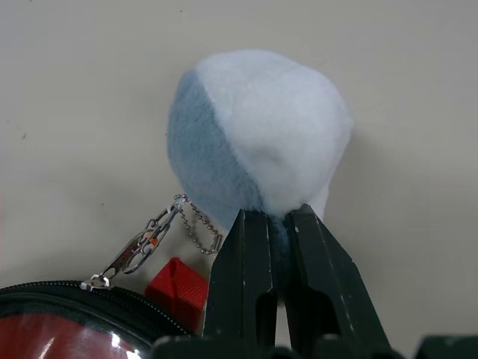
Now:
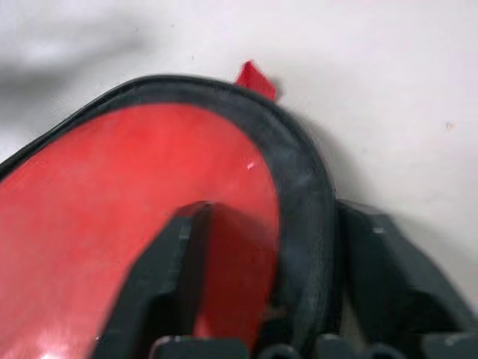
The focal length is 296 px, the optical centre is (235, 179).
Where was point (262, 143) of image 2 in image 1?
out of view
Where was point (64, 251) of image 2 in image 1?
out of view
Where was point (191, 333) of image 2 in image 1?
on the gripper
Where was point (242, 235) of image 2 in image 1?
out of view
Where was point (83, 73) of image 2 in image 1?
out of view
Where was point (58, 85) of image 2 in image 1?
out of view
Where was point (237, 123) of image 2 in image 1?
out of view
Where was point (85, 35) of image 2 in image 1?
out of view
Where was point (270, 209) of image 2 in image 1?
out of view
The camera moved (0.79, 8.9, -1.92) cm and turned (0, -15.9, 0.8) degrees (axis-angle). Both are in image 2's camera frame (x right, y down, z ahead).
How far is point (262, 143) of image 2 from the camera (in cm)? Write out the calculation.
Match in image 1: out of view, so can't triangulate
Estimated depth ≈ 10.8 cm
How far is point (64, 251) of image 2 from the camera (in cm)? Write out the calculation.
Match in image 1: out of view, so can't triangulate
Estimated depth ≈ 10.9 cm
